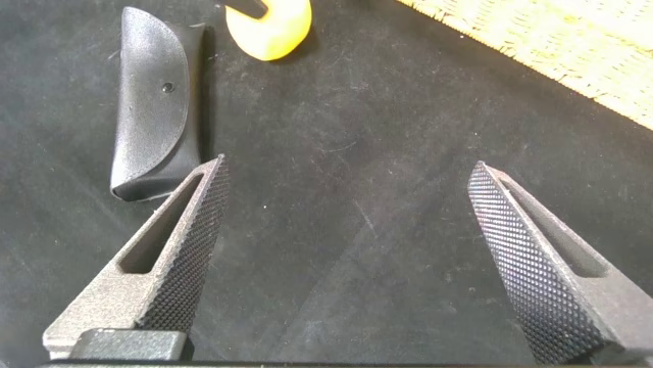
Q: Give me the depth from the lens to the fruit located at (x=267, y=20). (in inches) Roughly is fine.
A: 11 in.
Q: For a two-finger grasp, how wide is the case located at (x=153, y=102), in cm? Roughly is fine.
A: 6 cm.
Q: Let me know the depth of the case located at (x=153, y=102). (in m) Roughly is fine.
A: 0.28 m.
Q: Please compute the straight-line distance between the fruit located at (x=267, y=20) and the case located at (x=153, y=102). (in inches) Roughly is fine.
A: 5 in.
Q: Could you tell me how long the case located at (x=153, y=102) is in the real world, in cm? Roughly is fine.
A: 16 cm.
